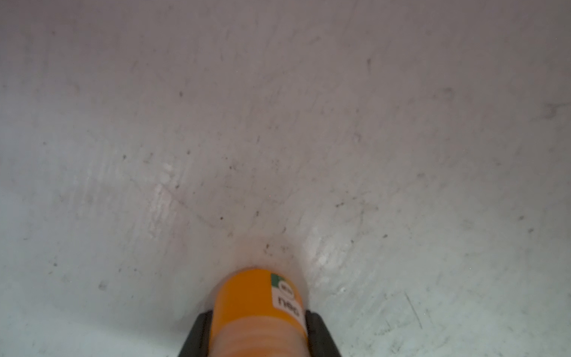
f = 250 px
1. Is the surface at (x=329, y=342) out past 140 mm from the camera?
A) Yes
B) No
B) No
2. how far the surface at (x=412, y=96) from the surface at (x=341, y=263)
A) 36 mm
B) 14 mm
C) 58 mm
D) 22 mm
C) 58 mm
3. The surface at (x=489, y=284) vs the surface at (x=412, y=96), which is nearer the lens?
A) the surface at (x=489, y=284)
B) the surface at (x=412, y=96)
B) the surface at (x=412, y=96)
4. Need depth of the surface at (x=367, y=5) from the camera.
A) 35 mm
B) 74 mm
B) 74 mm
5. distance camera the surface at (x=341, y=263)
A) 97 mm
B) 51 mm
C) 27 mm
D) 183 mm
A) 97 mm
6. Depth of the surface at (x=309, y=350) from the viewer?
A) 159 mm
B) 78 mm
B) 78 mm
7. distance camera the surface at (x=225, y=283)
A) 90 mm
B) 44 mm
A) 90 mm
